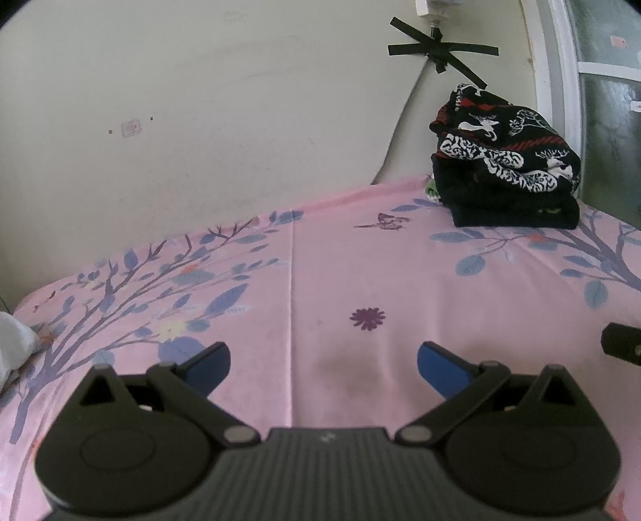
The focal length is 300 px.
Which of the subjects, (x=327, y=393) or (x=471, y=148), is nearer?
(x=327, y=393)

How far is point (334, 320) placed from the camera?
21.7cm

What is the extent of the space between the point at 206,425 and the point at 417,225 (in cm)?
32.8

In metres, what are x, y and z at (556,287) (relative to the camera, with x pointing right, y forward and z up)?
(0.189, 0.194, -0.010)

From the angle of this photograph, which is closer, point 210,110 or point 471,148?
point 471,148

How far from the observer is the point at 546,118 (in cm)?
40.6

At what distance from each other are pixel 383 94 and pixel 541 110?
0.347 m

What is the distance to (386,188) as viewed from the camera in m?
0.448

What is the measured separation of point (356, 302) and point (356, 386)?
0.267 feet

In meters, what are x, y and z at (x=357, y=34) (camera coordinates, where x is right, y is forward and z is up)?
(0.043, 0.331, 0.354)

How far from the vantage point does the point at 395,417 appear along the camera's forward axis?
0.458ft

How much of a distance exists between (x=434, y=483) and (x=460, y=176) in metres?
0.336

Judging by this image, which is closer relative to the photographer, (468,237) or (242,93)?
(468,237)

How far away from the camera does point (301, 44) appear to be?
0.329 meters

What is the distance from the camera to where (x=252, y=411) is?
0.516 feet

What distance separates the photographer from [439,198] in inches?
14.84

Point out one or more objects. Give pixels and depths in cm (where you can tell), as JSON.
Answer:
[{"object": "white cloth", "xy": [16, 345]}, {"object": "cream wall", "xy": [200, 100], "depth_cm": 34.3}, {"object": "pink floral bedsheet", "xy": [340, 272], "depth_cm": 27.6}]

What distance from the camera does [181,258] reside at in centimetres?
38.9
